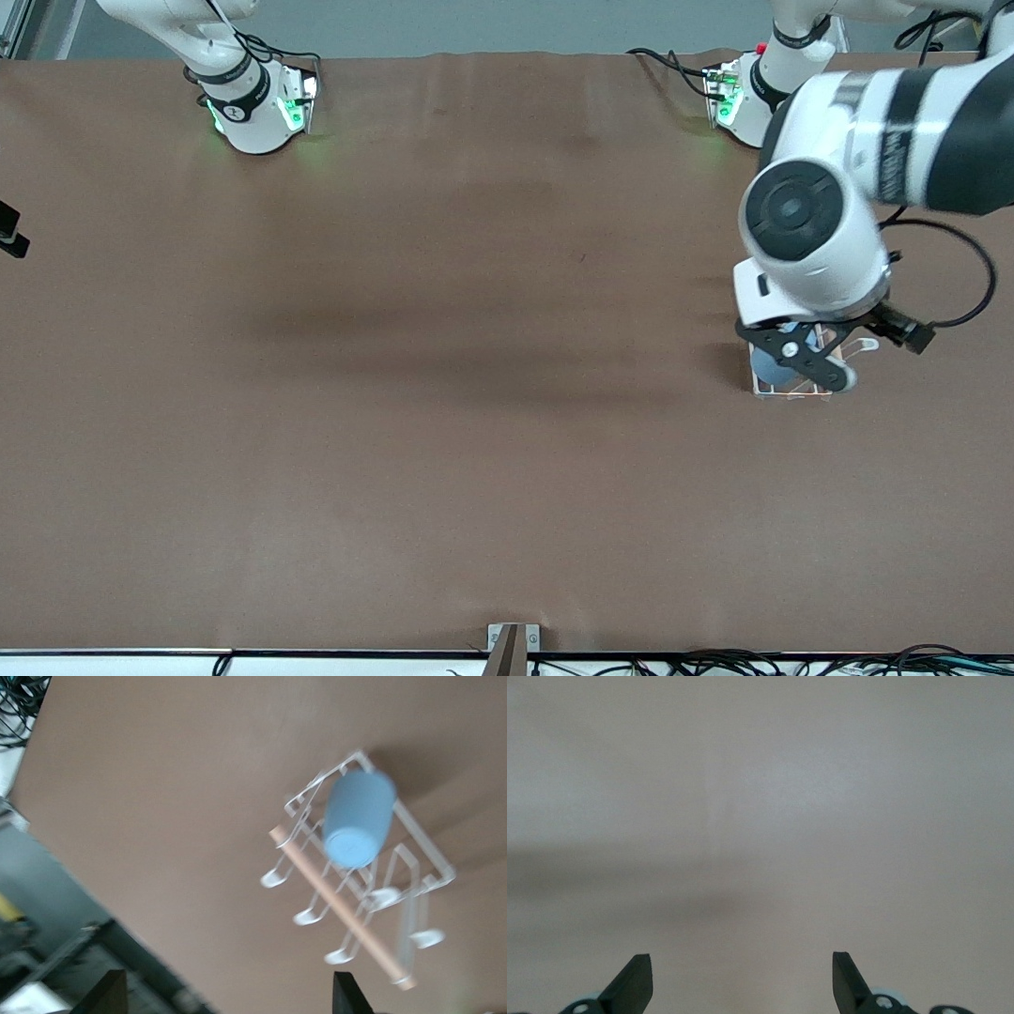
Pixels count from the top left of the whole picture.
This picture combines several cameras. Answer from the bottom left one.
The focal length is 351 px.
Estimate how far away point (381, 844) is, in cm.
34.3
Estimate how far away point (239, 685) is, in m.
0.47
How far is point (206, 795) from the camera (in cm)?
58.9
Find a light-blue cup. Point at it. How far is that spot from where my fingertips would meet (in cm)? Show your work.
Where the fingertips would meet: pixel (230, 992), depth ≈ 16.4 cm
Light-blue cup: pixel (357, 820), depth ≈ 34.2 cm
Forward = object depth - fingertip depth = 34.2 - 16.4 = 17.8 cm
Right of the fingertips ≈ 11.4 cm
Down from the fingertips ≈ -10.1 cm
Total distance = √(forward² + right² + down²) = √(17.8² + 11.4² + (-10.1)²) = 23.4 cm
